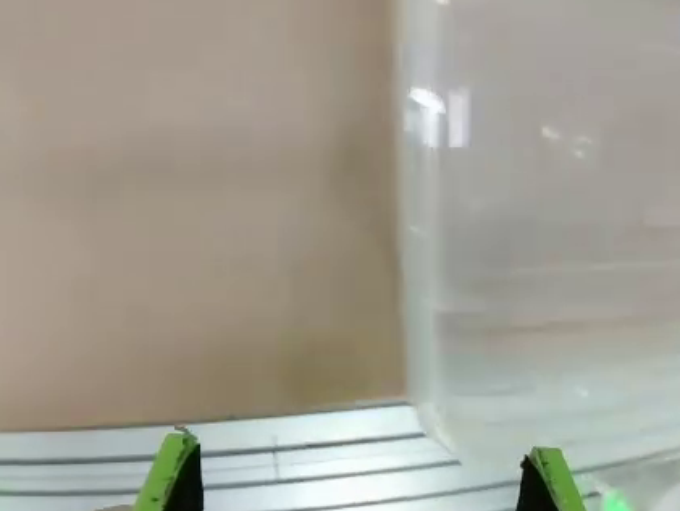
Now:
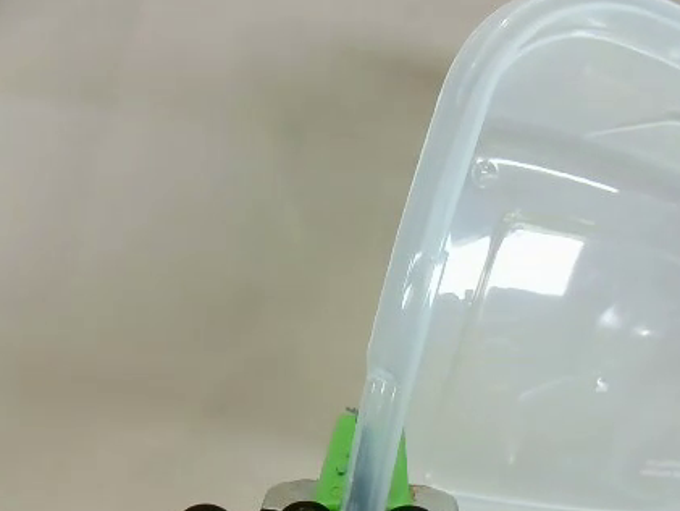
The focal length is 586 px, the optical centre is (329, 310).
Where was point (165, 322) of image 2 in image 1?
out of view
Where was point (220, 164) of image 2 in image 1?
out of view
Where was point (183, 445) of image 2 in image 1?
out of view
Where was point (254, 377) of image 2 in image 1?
out of view
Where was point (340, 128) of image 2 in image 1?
out of view
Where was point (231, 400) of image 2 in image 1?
out of view
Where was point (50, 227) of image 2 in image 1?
out of view
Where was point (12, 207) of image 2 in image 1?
out of view
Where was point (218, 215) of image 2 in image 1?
out of view
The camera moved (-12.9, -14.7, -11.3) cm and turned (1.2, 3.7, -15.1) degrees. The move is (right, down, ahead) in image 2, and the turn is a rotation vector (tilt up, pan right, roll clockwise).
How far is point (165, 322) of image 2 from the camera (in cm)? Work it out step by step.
Match in image 1: out of view, so can't triangulate
Estimated depth ~ 31.6 cm
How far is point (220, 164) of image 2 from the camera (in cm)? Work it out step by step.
Match in image 1: out of view, so can't triangulate
Estimated depth ~ 29.6 cm
